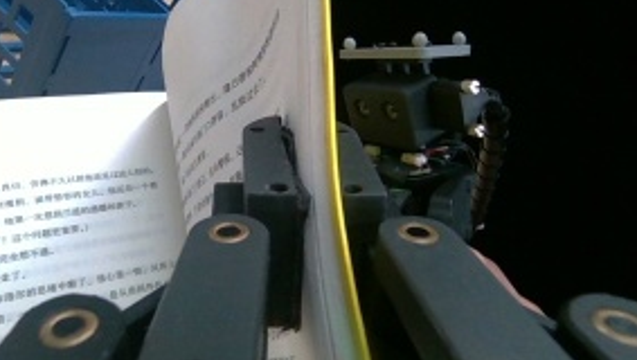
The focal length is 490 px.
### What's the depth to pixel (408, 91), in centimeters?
roughly 22 cm

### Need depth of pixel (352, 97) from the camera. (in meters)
roughly 0.25 m

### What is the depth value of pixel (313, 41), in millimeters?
roughly 93 mm

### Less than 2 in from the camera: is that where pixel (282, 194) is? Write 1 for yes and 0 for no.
0

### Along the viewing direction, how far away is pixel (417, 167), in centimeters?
roughly 23 cm

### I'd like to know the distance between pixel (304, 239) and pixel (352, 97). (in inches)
roughly 7 in

